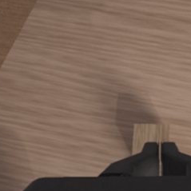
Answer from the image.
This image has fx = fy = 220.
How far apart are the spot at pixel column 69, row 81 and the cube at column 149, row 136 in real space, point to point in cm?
17.5 centimetres
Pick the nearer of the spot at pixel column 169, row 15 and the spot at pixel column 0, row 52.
The spot at pixel column 169, row 15
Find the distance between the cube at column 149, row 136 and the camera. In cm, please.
28.4 centimetres
